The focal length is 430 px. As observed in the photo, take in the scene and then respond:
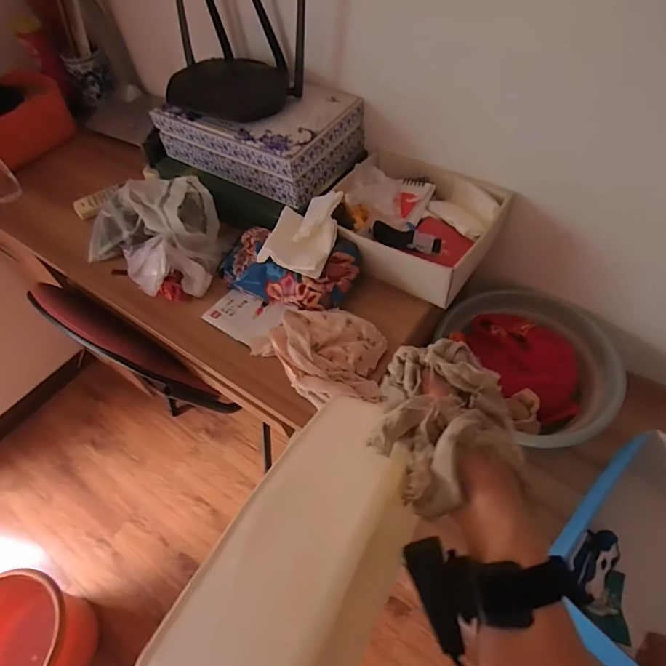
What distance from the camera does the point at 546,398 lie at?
686mm

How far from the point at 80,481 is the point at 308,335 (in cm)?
115.5

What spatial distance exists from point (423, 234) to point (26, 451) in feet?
4.91

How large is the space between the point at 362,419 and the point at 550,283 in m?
0.61

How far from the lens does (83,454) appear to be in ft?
4.58

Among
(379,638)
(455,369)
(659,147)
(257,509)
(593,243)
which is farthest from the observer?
(379,638)

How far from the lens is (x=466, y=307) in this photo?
76.7 cm

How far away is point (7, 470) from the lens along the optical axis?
54.75 inches

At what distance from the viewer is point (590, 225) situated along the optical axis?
0.72m

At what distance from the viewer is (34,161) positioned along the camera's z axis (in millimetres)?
988

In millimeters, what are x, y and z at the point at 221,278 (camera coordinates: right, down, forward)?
(-191, -94, 730)

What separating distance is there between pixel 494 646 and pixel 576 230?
67.6 cm

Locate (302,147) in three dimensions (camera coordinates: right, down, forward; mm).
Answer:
(-48, -294, 679)

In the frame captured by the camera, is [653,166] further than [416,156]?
No

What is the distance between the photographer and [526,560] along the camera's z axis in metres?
0.28

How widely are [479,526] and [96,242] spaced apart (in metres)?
0.80

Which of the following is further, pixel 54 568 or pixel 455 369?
pixel 54 568

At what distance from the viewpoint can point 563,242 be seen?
759mm

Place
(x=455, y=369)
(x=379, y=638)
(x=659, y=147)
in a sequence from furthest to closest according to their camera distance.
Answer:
(x=379, y=638) > (x=659, y=147) > (x=455, y=369)

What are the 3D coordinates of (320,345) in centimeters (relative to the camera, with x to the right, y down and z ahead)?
(-1.9, 1.9, 62.1)

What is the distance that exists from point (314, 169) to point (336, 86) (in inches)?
6.53

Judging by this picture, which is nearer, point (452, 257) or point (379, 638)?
point (452, 257)

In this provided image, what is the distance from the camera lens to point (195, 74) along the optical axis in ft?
2.66
